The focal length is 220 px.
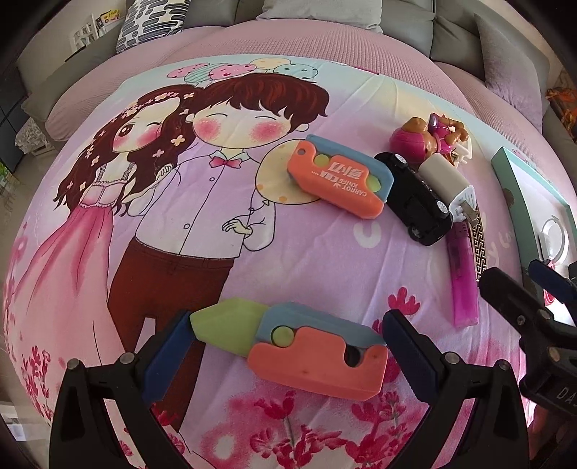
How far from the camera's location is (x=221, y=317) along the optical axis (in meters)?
0.102

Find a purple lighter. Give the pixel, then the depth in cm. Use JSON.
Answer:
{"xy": [463, 277], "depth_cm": 12.0}

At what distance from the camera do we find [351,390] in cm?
8.8

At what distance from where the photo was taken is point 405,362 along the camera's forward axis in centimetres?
7.9

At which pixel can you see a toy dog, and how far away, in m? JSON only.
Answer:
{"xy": [428, 139], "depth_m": 0.137}

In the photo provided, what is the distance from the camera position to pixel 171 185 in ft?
0.496

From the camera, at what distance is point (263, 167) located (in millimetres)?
159

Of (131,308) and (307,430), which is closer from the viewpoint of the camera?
(307,430)

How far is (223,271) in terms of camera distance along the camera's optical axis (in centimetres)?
12.7

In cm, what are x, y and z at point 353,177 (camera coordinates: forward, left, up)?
(13.1, -4.2, 4.5)

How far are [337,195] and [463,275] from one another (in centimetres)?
10.9

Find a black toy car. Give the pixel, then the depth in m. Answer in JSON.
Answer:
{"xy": [414, 198], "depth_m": 0.128}

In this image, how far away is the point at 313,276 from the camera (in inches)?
5.03

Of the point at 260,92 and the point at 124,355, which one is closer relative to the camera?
the point at 124,355

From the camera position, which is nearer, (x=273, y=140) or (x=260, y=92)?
(x=273, y=140)

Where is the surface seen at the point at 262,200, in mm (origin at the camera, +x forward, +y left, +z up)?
(148, 17, 33)

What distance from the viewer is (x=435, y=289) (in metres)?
0.126

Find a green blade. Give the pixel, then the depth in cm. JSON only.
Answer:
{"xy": [231, 325], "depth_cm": 10.1}

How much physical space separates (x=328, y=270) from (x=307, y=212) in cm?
4.2

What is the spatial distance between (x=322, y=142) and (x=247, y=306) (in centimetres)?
11.5

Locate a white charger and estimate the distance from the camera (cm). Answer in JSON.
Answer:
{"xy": [447, 184], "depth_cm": 12.0}

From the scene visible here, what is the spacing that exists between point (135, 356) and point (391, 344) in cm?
11.5
